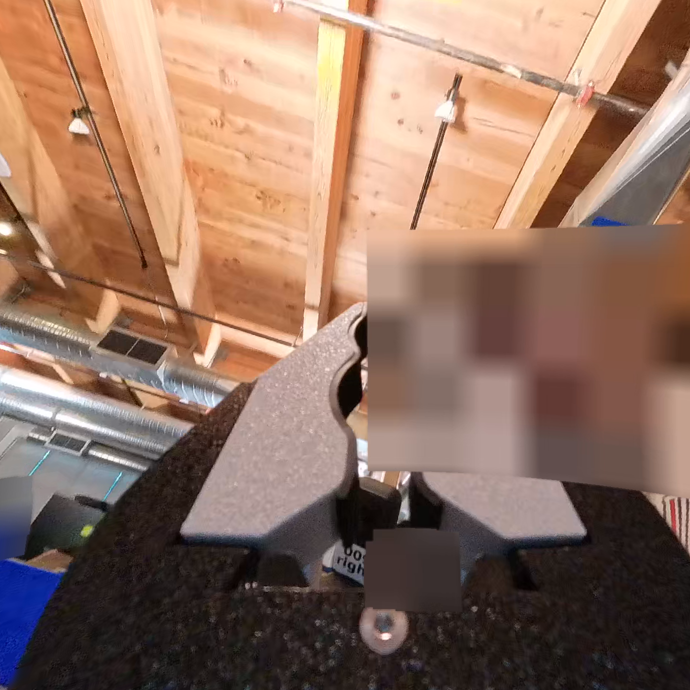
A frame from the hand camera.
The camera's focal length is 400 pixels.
For pixel column 585, row 85 versus pixel column 128, row 213, closer to the camera is pixel column 585, row 85.
The vector from pixel column 493, row 202 to pixel column 669, row 19 has a length of one hundred sixteen centimetres.
The distance from the camera to pixel column 485, row 524 is six centimetres.
Pixel column 493, row 202 has a depth from the camera of two hundred sixty centimetres.
